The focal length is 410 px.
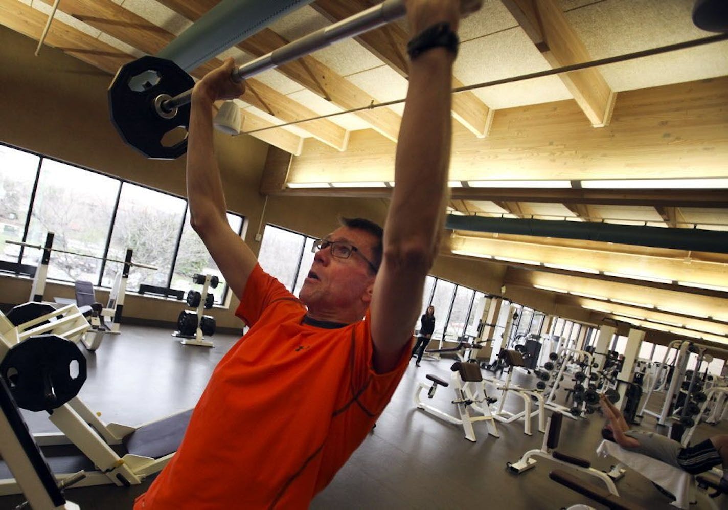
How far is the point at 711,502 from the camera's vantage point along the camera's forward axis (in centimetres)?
338

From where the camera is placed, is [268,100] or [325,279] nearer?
[325,279]

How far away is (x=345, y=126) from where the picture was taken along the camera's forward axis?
504cm

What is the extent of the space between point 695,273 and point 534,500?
451 centimetres

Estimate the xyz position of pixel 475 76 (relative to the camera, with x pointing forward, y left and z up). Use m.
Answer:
(3.20, -0.88, 1.40)

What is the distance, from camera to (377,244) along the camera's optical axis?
890 millimetres

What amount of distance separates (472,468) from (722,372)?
63.2 ft

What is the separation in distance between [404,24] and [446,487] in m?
3.35

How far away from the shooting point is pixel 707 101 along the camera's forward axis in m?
2.64

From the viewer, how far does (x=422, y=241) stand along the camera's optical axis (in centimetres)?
46

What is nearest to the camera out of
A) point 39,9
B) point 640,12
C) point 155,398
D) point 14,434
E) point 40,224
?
point 14,434

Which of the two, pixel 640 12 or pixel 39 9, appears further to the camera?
pixel 39 9

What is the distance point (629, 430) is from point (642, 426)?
4554mm

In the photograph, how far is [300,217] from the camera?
7.50m

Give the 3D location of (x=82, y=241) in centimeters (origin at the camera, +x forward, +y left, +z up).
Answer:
(536, 369, 18)

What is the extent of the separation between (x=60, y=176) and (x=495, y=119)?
518 cm

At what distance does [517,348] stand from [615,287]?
2701 millimetres

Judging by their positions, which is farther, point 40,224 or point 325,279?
point 40,224

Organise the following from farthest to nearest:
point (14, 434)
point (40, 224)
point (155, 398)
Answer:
point (40, 224)
point (155, 398)
point (14, 434)

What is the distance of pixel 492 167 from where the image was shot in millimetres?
3729

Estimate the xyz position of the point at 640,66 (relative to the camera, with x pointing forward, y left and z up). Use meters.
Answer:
(2.68, -1.81, 1.23)

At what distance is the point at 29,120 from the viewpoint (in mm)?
4723

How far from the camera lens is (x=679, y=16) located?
214cm
